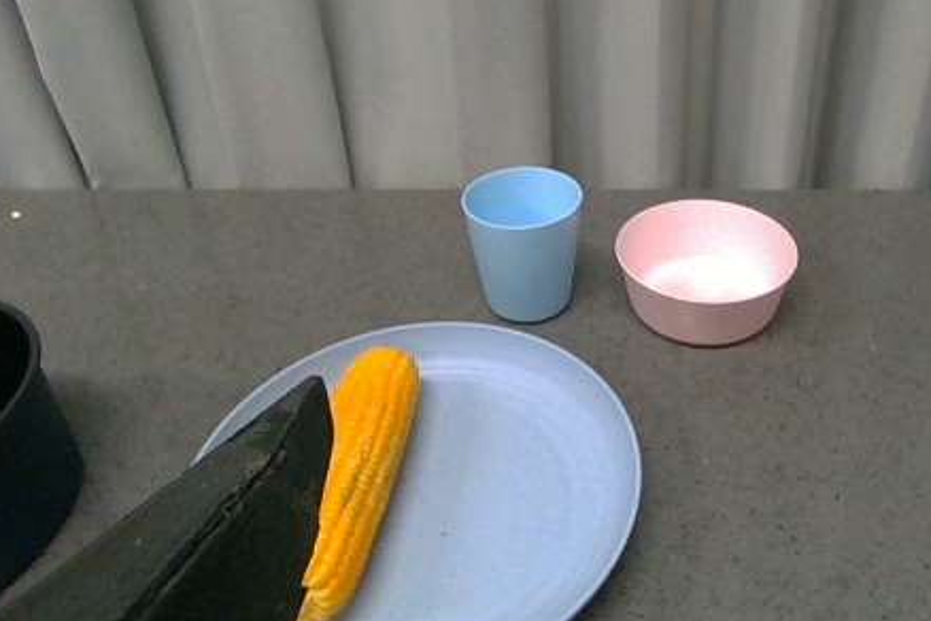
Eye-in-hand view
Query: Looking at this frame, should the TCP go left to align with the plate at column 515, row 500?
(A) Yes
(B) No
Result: (A) Yes
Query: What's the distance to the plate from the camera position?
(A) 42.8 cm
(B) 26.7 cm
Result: (A) 42.8 cm
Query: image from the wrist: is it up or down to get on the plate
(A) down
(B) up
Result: (A) down
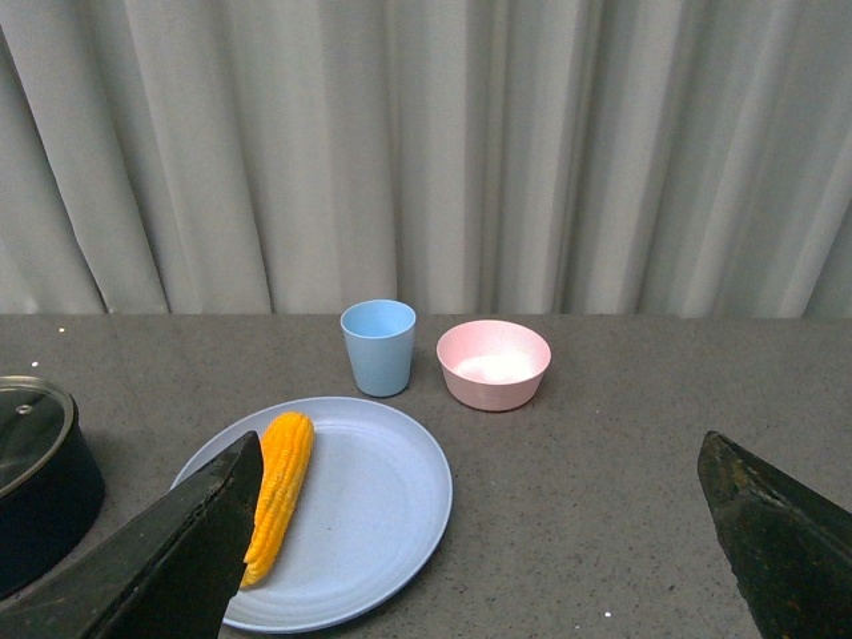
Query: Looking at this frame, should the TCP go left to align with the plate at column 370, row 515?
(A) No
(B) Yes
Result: (B) Yes
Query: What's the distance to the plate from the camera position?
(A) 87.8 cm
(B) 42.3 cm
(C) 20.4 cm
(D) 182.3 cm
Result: (B) 42.3 cm
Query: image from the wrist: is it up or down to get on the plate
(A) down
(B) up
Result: (A) down
